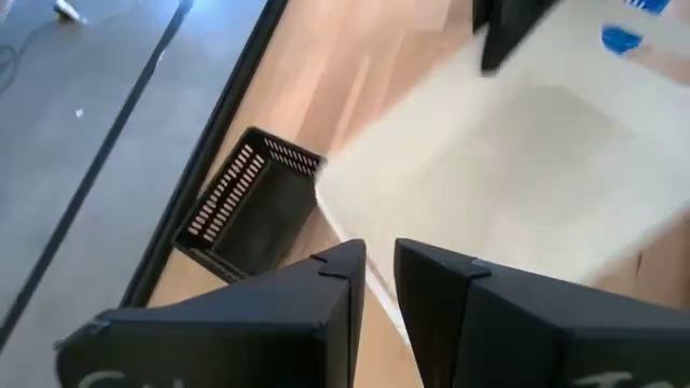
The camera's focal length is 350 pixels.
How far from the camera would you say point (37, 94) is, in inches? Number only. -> 69.4
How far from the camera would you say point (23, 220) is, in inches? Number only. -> 57.7
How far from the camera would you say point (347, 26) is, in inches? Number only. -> 19.6
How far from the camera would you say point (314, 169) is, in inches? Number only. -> 15.2
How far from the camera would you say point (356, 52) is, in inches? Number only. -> 18.8
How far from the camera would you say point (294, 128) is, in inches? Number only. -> 17.6
